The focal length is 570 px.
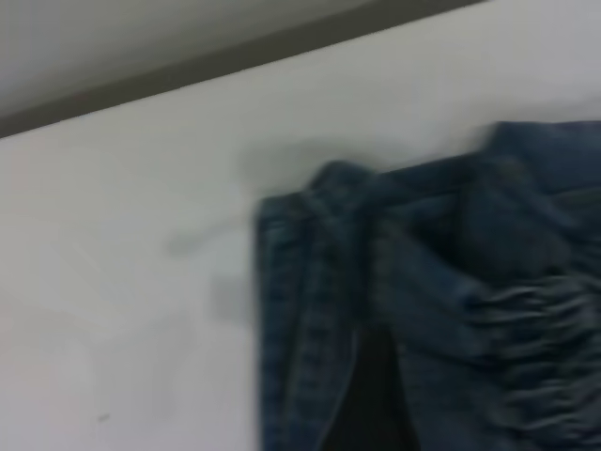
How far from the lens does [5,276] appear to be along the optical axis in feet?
0.988

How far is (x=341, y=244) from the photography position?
0.959 ft

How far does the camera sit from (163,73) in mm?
357

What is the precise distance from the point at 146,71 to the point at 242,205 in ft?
0.372

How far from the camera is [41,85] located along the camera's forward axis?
0.345m

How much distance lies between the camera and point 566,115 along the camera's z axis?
0.313m

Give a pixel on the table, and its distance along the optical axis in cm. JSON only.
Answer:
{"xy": [141, 263], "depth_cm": 30.5}

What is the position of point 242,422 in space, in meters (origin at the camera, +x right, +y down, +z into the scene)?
(-0.033, 0.098, 0.297)

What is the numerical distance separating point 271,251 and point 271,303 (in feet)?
0.091

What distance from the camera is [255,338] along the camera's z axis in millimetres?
303

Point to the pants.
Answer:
[423,310]

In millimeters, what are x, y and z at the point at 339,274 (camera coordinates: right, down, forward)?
(17, 22, 292)

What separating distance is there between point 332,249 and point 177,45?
0.160 m

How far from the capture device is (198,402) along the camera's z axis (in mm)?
297

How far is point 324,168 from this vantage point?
1.016 ft

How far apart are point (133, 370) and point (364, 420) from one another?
234 millimetres
